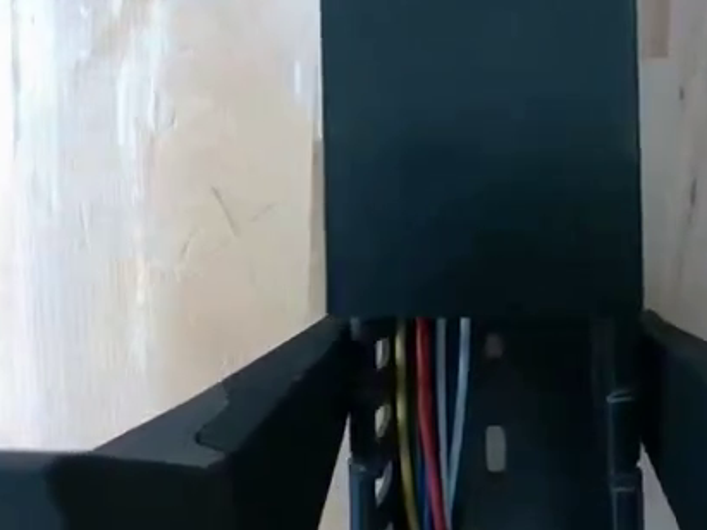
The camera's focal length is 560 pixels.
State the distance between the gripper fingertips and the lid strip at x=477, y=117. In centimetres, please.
4 centimetres
